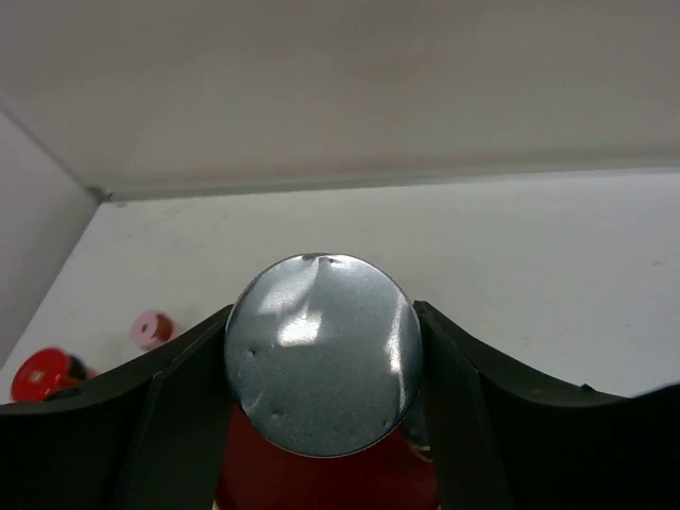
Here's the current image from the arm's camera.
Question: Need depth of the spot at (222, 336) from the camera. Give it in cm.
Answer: It's roughly 12.1 centimeters from the lens.

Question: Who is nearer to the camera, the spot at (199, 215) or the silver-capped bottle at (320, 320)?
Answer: It's the silver-capped bottle at (320, 320).

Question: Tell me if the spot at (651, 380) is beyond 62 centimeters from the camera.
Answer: No

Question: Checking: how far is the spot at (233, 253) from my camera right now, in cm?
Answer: Approximately 65.3 centimeters.

